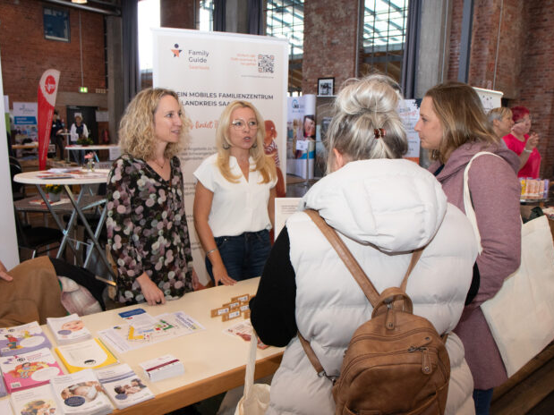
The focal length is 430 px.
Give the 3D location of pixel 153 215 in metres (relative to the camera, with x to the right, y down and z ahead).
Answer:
(-0.53, 0.04, 1.83)

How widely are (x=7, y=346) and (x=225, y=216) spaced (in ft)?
3.89

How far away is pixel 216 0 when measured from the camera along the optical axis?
11296 mm

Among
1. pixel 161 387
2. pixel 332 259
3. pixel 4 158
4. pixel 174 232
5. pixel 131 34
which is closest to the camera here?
pixel 332 259

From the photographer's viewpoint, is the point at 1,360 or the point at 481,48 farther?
the point at 481,48

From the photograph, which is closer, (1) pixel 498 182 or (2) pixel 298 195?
(1) pixel 498 182

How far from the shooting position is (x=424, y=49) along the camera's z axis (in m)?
8.46

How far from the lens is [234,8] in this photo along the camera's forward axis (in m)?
8.59

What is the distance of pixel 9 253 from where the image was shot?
3.08 metres

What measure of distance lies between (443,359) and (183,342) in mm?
863

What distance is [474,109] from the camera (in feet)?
4.74

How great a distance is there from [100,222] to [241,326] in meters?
2.86

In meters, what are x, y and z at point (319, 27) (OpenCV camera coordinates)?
(1.03, -4.44, 10.67)

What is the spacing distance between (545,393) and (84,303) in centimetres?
256

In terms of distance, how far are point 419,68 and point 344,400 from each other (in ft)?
28.8

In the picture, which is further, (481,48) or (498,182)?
(481,48)

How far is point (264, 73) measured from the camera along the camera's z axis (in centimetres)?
338

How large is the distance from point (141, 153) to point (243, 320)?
2.82ft

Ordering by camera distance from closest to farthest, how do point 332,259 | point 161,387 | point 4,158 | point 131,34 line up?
point 332,259, point 161,387, point 4,158, point 131,34

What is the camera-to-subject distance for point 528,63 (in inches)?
406

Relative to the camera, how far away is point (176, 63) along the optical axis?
9.97 ft

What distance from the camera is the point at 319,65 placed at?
10760 millimetres

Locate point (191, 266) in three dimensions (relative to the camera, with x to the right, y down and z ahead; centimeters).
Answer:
(-43, 29, 213)
